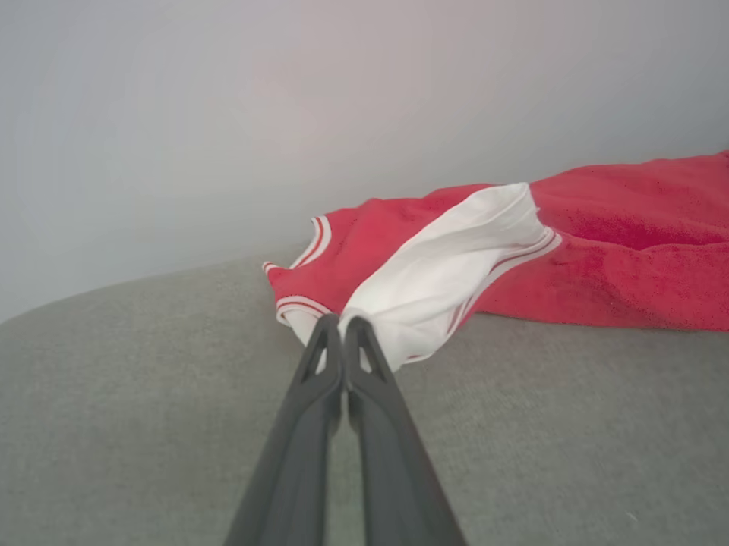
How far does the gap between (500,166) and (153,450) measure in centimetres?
44.4

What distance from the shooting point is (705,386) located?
19.7 cm

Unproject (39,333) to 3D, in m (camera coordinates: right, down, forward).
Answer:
(-0.222, 0.041, 0.237)

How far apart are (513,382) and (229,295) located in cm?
18.3

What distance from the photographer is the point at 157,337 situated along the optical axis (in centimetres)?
22.8

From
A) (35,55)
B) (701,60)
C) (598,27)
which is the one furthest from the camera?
(701,60)

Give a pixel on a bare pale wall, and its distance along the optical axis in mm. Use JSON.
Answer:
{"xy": [167, 114], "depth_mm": 330}

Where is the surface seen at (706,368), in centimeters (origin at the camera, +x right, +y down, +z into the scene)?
(19.1, 5.3, 20.4)

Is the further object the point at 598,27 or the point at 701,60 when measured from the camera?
the point at 701,60

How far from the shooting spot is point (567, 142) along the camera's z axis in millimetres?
445

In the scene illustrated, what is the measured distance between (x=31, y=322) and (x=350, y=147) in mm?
315

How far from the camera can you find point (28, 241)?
408mm

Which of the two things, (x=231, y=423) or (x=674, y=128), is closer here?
(x=231, y=423)

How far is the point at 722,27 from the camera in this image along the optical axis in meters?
0.358

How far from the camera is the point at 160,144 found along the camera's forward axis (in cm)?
35.2

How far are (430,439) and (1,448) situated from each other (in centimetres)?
24.2

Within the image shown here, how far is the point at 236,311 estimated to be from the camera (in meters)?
0.237

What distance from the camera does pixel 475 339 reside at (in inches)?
8.66
